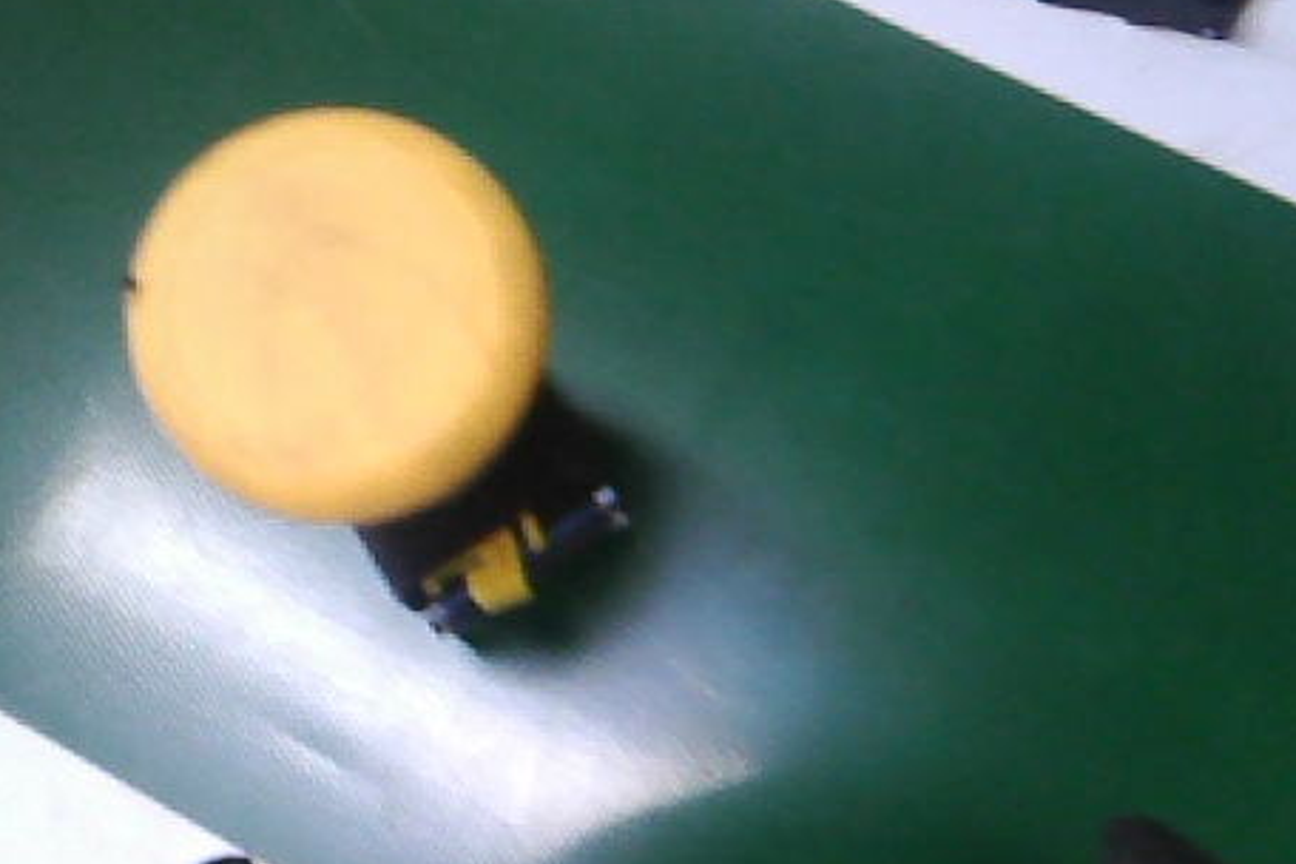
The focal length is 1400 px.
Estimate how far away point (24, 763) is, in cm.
26.3
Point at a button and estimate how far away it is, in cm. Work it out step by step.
Position in the image: (339, 311)
Opposite edges: (190, 164), (487, 462)
Apparent span = √((487 − 190)² + (462 − 164)²) = 421 px
Real span ≈ 3.4 cm
Depth = focal length × real span / apparent span = 1400 × 3.4 / 421 = 11.3 cm
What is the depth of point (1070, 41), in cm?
28.0
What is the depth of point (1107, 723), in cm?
18.9
